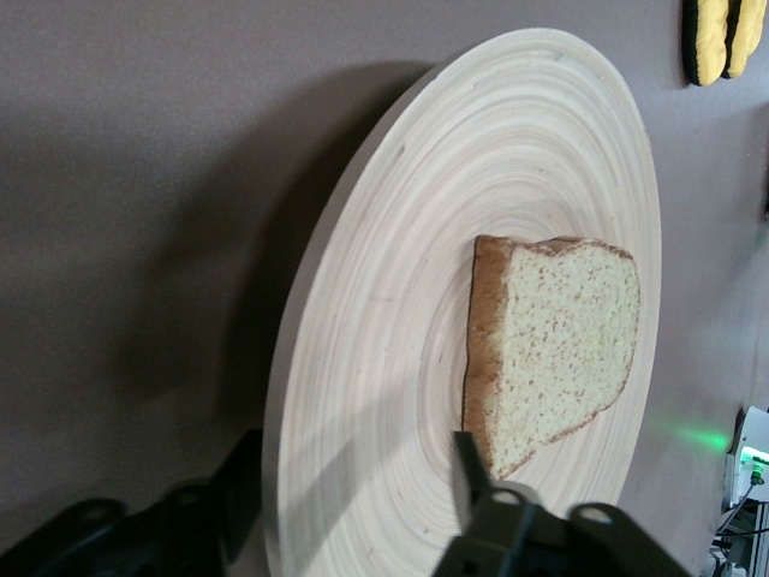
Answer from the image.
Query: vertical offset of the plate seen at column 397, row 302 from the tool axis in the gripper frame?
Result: up 0.058 m
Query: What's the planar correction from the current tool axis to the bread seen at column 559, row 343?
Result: right 0.099 m and up 0.029 m
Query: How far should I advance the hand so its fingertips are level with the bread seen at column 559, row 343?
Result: 0.081 m
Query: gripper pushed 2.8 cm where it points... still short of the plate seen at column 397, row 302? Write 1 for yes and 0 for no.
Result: 0
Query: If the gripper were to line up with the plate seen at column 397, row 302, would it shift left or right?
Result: right
